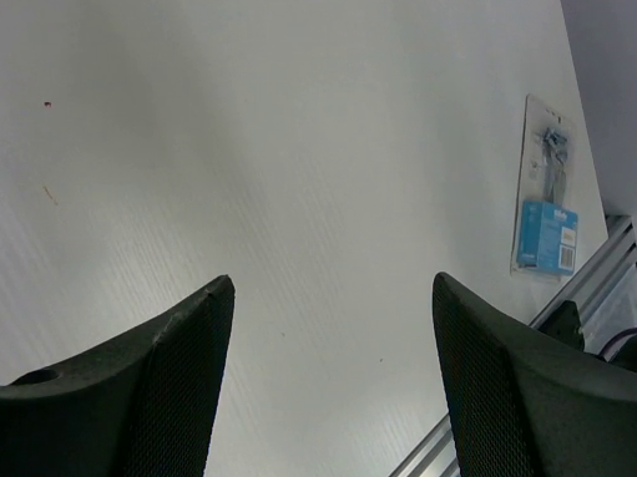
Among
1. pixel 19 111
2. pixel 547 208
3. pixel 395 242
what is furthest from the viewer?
pixel 547 208

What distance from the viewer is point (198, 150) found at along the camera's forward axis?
29.6 cm

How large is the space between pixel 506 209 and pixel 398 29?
0.706 feet

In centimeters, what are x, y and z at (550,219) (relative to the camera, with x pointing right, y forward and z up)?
(24.4, 50.4, 2.0)

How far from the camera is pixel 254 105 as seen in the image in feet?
1.042

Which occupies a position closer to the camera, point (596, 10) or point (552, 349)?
point (552, 349)

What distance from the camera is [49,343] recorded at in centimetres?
25.2

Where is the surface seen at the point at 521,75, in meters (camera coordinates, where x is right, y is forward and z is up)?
(0.216, 0.506, 0.174)

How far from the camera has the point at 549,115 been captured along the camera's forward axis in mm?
537

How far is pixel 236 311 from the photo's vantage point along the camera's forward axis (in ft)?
1.030

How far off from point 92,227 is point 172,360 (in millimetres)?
192

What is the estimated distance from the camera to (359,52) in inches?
14.54

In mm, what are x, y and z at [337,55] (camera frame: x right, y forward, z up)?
(14, 357, 136)

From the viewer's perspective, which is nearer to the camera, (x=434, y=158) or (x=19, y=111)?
(x=19, y=111)

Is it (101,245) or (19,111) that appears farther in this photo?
(101,245)

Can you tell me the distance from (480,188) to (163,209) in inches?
12.07

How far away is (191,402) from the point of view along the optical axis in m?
0.109

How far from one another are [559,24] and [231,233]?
0.483m

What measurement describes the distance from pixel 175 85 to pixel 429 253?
249mm

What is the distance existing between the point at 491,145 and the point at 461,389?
40.6 centimetres

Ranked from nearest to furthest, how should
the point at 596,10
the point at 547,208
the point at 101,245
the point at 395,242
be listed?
the point at 101,245 < the point at 395,242 < the point at 547,208 < the point at 596,10

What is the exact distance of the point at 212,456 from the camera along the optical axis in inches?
12.07

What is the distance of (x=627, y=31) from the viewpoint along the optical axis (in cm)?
57.7
